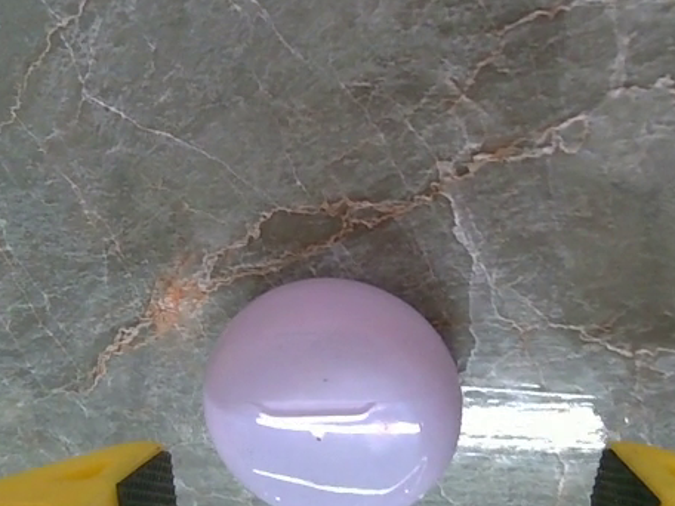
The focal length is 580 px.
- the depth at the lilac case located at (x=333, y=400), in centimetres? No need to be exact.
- 10 centimetres.
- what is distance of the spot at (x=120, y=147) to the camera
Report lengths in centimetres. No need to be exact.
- Looks like 12 centimetres.
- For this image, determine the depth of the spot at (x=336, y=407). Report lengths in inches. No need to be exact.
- Close to 4 inches.
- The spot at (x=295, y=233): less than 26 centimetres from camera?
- yes
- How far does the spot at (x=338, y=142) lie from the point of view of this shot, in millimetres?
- Around 107 millimetres.
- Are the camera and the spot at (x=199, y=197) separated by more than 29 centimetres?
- no
